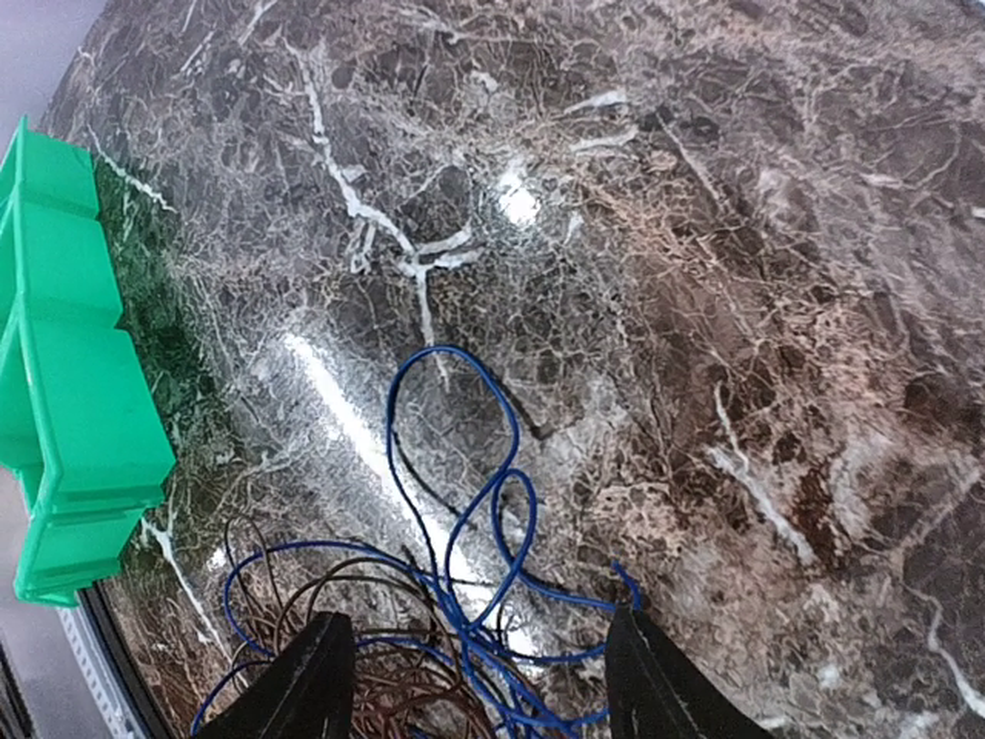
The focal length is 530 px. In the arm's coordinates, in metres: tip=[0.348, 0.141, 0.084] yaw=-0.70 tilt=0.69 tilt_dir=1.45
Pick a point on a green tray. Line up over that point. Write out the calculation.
Green tray: at (83, 442)
Going straight down, the gripper lands at: (573, 558)
Gap right in the picture ≈ -0.216 m
Gap up in the picture ≈ 0.031 m
Picture right, in the arm's axes = (cos(yaw), sin(yaw)) = (cos(-0.70), sin(-0.70)) = (0.765, -0.644)
Picture up, in the arm's axes = (-sin(yaw), cos(yaw)) = (0.644, 0.765)
Move = gap right × picture right + gap up × picture up = -0.216 × (0.765, -0.644) + 0.031 × (0.644, 0.765) = (-0.145, 0.163) m
New position = tip + move = (0.348, 0.141) + (-0.145, 0.163) = (0.203, 0.304) m
Distance to move = √((-0.145)² + 0.163²) = 0.218 m
Lined up already (within 0.02 m)? 0.218 ≥ 0.02, so no
